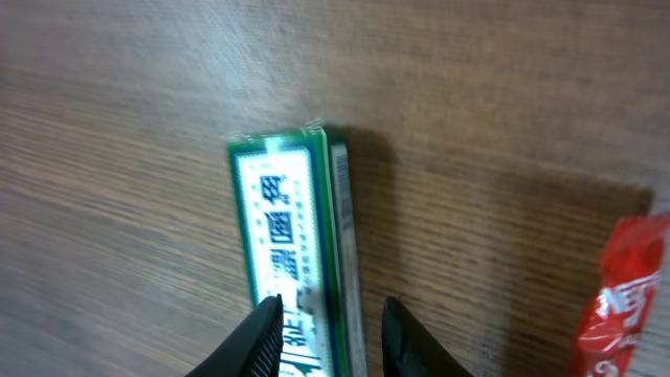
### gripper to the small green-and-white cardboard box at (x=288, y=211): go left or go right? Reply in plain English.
That's left.

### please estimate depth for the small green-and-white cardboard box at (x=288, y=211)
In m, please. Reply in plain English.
It's roughly 0.098 m from the lens.

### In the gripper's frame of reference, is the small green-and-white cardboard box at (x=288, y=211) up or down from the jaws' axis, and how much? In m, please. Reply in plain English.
You need 0.024 m up.

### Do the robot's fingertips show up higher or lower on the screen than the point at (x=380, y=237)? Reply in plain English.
In the image, the robot's fingertips appear lower than the point at (x=380, y=237).

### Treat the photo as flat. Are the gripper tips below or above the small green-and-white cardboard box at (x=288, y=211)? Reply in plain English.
The gripper tips appear below the small green-and-white cardboard box at (x=288, y=211) in the photo.

